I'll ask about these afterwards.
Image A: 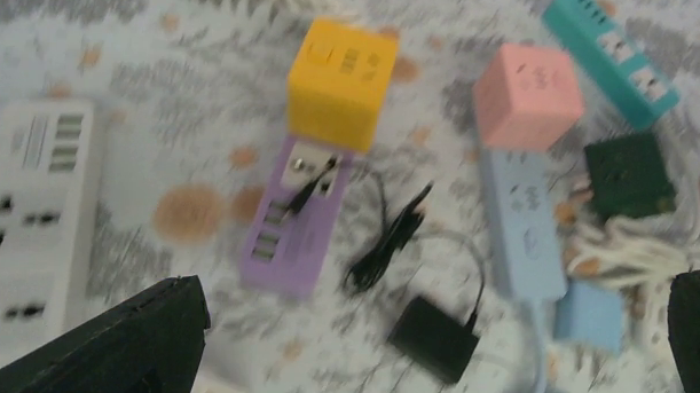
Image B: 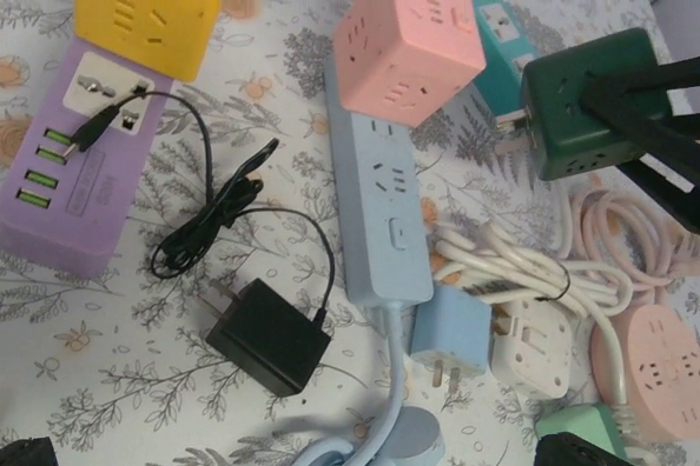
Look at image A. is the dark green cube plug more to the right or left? right
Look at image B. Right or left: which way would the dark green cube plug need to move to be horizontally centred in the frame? left
